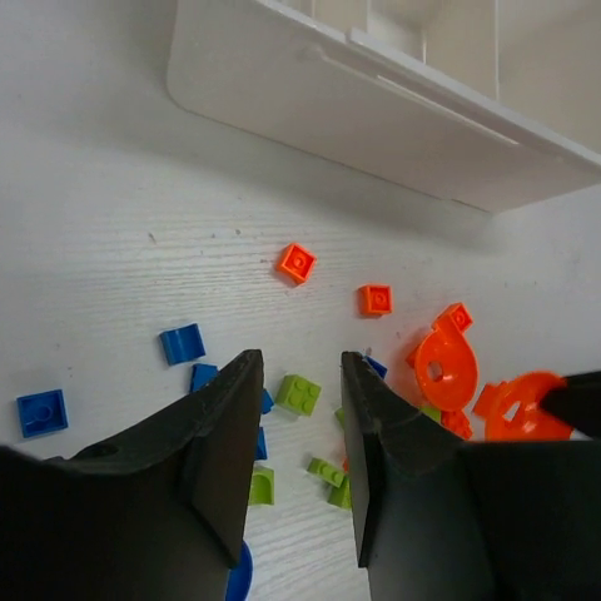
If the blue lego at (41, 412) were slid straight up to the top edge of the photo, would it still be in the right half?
no
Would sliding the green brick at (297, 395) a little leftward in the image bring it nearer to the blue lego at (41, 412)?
yes
